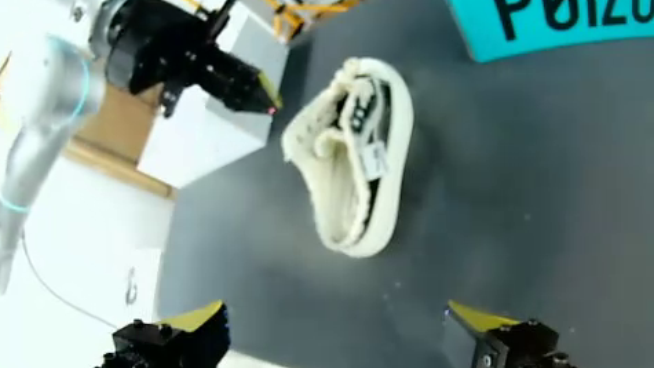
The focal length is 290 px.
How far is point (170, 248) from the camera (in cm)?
66.3
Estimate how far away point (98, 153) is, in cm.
103.5
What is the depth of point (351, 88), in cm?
30.3
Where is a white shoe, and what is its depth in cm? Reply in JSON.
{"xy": [335, 161], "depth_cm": 33.3}
